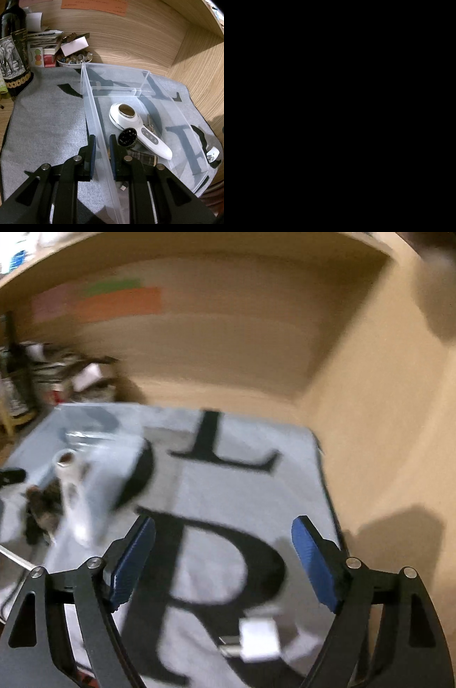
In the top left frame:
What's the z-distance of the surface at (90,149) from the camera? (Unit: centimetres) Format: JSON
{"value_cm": 9.1}
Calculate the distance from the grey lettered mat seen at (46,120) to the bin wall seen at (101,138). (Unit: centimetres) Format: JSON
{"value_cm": 12.9}
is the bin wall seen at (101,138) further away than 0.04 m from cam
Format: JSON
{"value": true}
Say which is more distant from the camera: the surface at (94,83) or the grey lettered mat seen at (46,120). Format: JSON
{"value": "surface at (94,83)"}
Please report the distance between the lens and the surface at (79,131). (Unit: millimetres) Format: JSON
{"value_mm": 175}
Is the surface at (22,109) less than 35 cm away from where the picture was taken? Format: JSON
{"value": true}
